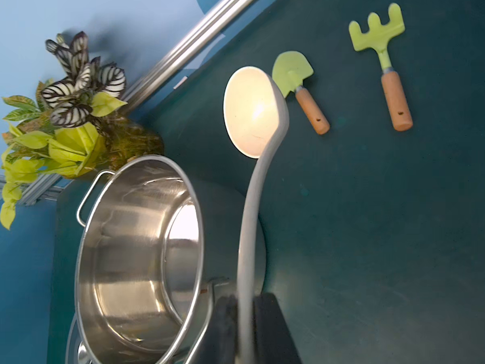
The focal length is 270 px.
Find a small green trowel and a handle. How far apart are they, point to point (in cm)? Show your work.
Small green trowel: pixel (293, 68), depth ≈ 50.0 cm
Handle: pixel (390, 79), depth ≈ 38.6 cm
Gap across the image ≈ 12.5 cm
Depth gap = 50.0 - 38.6 = 11.4 cm
Total distance = √(gap across the image² + depth gap²) = √(12.5² + 11.4²) = 16.9 cm
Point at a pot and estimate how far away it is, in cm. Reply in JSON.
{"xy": [159, 247], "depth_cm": 56.2}
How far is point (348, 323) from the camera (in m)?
0.353
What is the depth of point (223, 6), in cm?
55.9
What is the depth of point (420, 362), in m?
0.305
